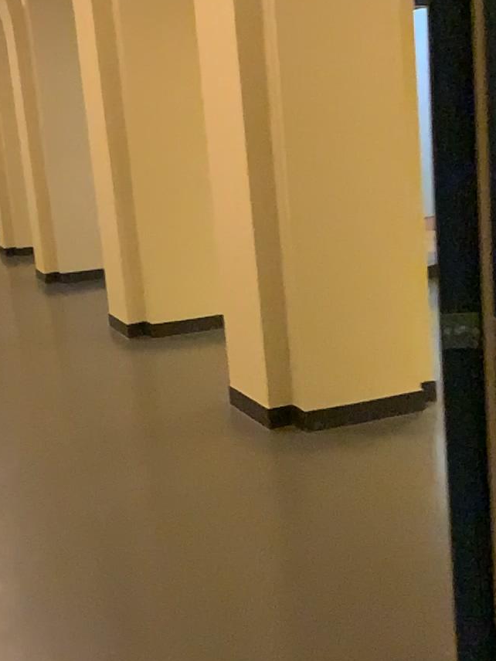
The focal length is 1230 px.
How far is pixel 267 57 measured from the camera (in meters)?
5.00

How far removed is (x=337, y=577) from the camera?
3.68 meters

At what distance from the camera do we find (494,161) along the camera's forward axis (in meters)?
1.60

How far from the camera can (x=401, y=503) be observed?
431 cm

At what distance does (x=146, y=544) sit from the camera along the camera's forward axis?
4.13 metres

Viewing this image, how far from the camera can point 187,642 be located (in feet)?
10.9

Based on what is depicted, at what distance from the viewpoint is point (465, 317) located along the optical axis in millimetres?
1695
